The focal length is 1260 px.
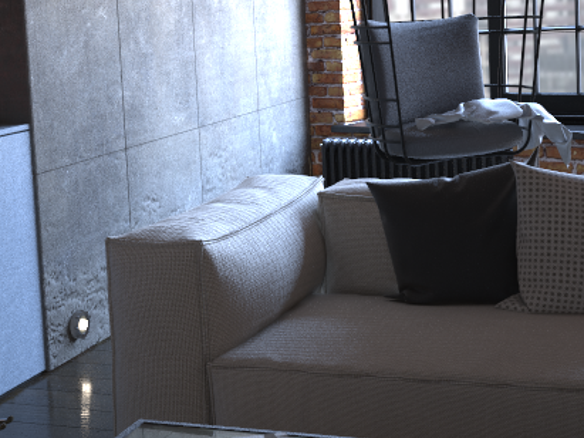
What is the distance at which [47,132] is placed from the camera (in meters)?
4.16

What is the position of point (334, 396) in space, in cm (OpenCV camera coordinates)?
(9, 40, 291)

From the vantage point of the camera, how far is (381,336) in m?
3.06

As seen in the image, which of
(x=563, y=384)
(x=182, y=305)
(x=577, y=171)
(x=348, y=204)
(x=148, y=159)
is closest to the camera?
(x=563, y=384)

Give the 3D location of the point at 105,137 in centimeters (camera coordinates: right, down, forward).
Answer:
(-68, -30, 457)

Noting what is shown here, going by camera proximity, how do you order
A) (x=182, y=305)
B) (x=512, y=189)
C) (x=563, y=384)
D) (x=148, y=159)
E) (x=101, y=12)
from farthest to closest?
1. (x=148, y=159)
2. (x=101, y=12)
3. (x=512, y=189)
4. (x=182, y=305)
5. (x=563, y=384)

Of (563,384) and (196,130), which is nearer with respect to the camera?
(563,384)

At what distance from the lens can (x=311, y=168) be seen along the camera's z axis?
691 cm

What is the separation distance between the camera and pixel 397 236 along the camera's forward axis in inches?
133

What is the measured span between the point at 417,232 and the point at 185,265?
686 mm

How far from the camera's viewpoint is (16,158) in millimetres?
3996

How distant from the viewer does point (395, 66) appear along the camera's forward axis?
15.8 feet

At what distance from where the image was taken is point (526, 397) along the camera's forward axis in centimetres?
278

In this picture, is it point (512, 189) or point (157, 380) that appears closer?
point (157, 380)

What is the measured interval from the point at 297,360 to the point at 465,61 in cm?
230

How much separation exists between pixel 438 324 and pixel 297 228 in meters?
0.57

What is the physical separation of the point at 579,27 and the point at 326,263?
3027mm

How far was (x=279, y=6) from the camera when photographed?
6370 mm

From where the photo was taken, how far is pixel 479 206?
331 centimetres

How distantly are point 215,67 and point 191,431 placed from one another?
336cm

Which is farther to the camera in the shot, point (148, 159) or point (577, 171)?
point (577, 171)

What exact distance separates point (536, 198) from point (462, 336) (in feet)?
1.41

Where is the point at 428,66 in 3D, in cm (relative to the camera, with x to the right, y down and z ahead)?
(53, -59, 490)
